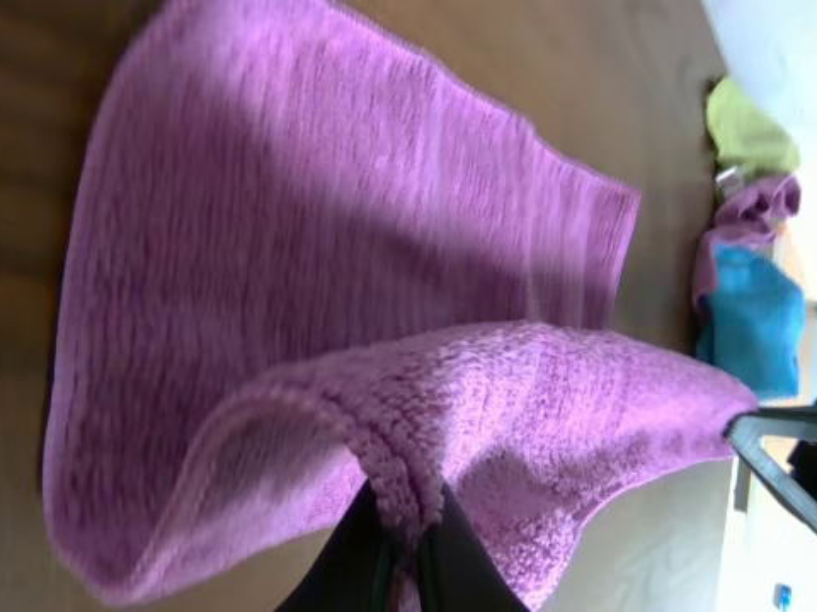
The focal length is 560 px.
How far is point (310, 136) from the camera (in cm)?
15.9
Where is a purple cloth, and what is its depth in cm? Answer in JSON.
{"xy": [749, 215], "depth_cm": 62.1}
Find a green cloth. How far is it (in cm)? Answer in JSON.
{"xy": [754, 143], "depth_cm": 60.4}
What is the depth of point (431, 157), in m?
0.202
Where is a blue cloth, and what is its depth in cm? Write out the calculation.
Position in the image: (749, 337)
Edge pixels: (708, 318), (803, 328)
Span in pixels = sqrt((803 - 708)^2 + (328 - 318)^2) = 96 px
Physical span ≈ 9.3 cm
Distance = focal length * physical span / span in pixels = 560 * 9.3 / 96 = 54.2 cm
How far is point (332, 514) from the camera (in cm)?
16.9
